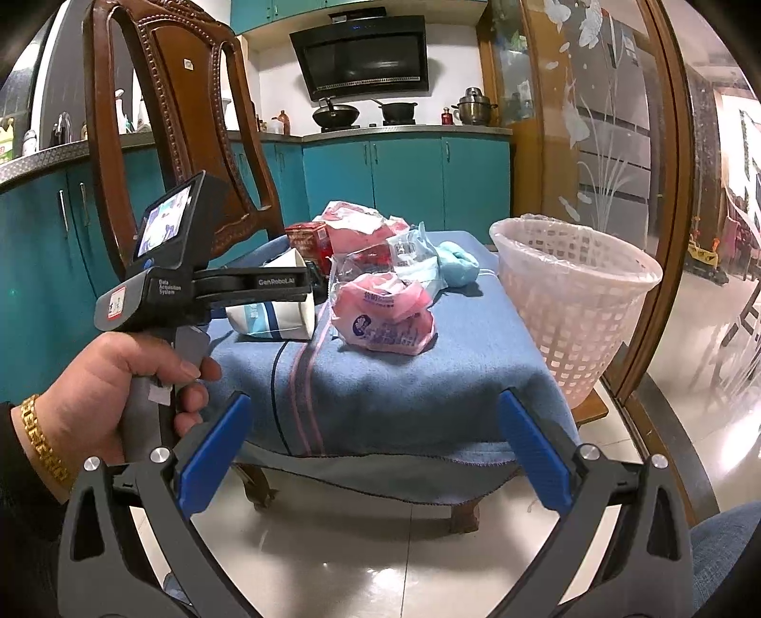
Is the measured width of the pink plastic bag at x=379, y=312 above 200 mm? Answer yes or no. no
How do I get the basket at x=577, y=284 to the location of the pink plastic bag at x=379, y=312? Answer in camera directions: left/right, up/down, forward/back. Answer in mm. left 217 mm, then down 29 mm, then back 36 mm
